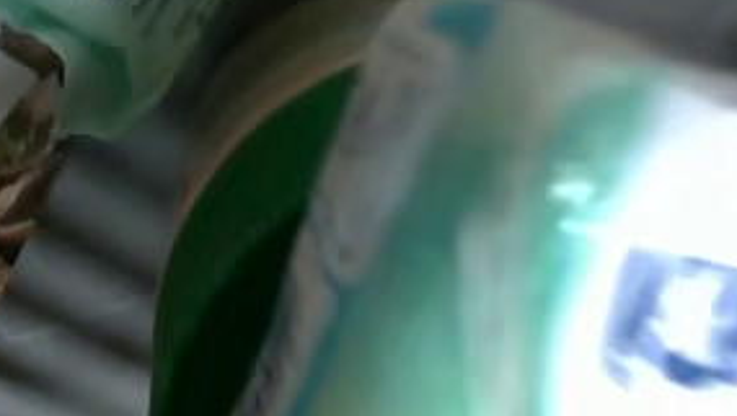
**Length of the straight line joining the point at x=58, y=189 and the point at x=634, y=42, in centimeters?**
Approximately 10.6 cm.

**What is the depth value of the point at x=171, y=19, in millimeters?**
About 86 mm from the camera.

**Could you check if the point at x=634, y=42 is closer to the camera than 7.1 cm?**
no

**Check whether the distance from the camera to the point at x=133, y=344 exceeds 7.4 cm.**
yes

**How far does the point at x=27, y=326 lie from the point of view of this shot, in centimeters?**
It's 15.3 cm away.

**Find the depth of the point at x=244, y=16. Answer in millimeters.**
140 mm.

